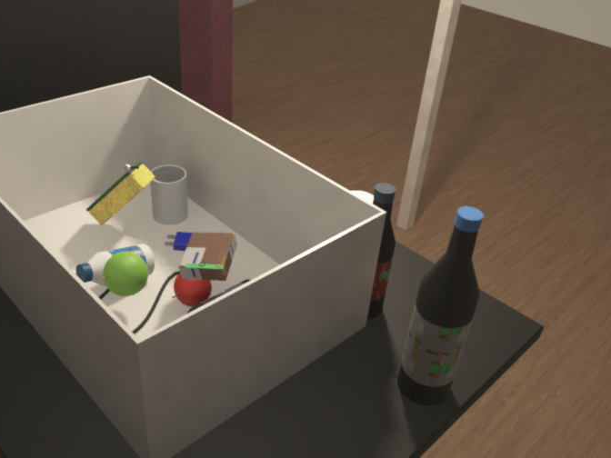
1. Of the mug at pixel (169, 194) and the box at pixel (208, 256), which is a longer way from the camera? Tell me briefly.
the mug
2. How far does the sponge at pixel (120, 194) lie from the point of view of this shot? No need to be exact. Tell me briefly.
Somewhere near 1084 mm.
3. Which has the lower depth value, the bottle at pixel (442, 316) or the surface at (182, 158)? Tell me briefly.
The bottle at pixel (442, 316) is closer to the camera.
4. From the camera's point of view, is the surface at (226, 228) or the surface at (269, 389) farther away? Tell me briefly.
Probably the surface at (226, 228).
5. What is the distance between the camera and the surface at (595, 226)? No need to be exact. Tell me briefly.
The surface at (595, 226) sits about 2703 mm away.
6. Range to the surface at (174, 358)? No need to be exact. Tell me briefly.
I'd estimate 699 mm.
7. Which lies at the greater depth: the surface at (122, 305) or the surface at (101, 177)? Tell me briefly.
Probably the surface at (101, 177).
